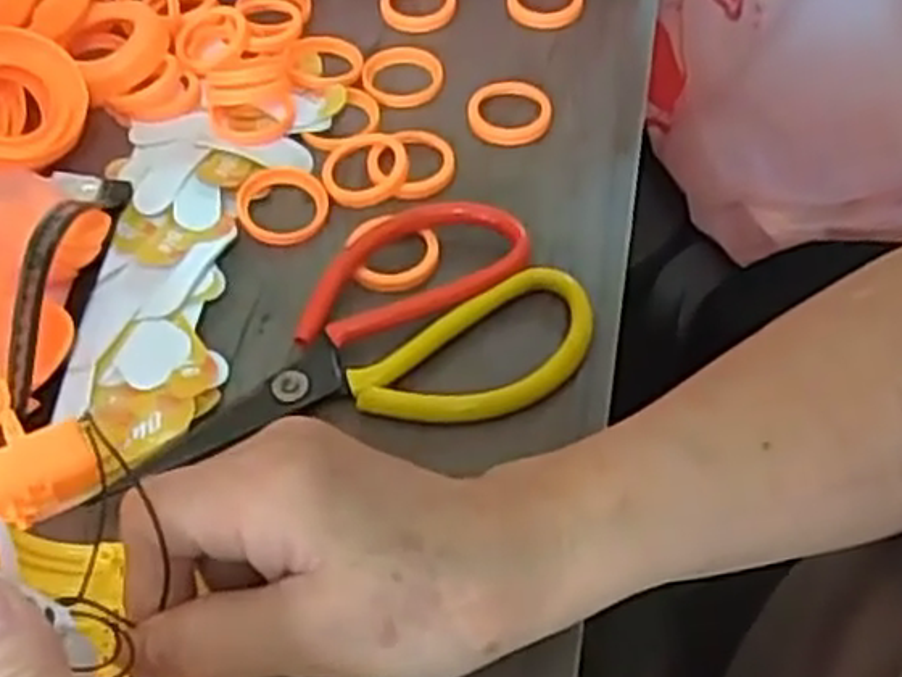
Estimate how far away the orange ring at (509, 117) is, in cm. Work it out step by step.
Edge pixels: (466, 113), (553, 113)
Physical size ≈ 3.7 cm
Apparent size = 553 − 466 = 87 px
Focal length ≈ 1090 px
Distance from the camera = focal length × physical size ÷ apparent size = 1090 × 3.7 ÷ 87 = 46.4 cm
